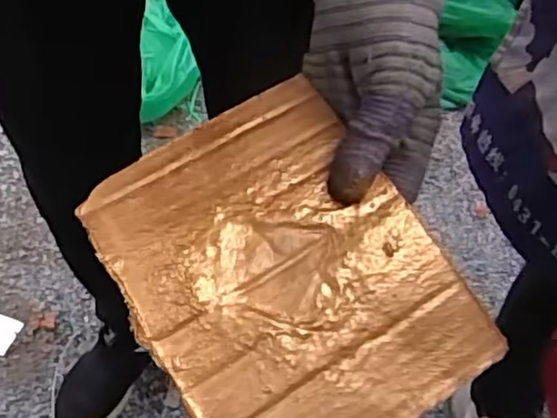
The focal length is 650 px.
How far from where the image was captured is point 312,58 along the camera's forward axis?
0.34 meters

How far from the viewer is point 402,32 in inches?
11.85

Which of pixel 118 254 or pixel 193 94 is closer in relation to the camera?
pixel 118 254

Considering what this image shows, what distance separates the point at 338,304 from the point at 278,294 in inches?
1.10

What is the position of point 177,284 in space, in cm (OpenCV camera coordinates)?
(-4.6, 3.5, 29.7)

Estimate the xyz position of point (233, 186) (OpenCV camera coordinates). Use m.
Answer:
(-0.022, -0.011, 0.319)

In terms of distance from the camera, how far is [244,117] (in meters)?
0.34

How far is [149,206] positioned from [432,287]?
0.460ft

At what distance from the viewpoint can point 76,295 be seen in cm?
99.6

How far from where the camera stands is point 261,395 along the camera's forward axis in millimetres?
288

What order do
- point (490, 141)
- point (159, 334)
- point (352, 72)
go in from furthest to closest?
point (490, 141) > point (352, 72) > point (159, 334)

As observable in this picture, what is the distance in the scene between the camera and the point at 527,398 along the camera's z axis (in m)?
0.84

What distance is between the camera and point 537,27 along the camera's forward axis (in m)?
0.56

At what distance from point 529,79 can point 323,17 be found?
1.058ft

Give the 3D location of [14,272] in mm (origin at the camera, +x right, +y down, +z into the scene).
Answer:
(-418, 101, 1020)

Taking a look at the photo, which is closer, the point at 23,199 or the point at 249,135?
the point at 249,135

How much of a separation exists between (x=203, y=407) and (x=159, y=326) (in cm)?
4.0

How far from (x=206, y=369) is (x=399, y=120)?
144 mm

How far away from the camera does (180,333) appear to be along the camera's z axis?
0.29 meters

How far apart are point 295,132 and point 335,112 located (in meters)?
0.02

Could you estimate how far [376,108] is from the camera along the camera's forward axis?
30.5 cm

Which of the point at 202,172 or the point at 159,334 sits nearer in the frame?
the point at 159,334

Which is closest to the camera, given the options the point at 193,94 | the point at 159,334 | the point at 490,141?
the point at 159,334
